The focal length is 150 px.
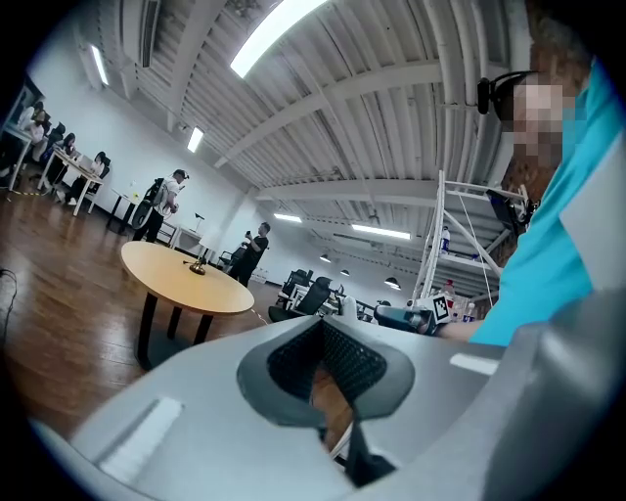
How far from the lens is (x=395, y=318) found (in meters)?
0.29

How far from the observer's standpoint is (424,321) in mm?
285
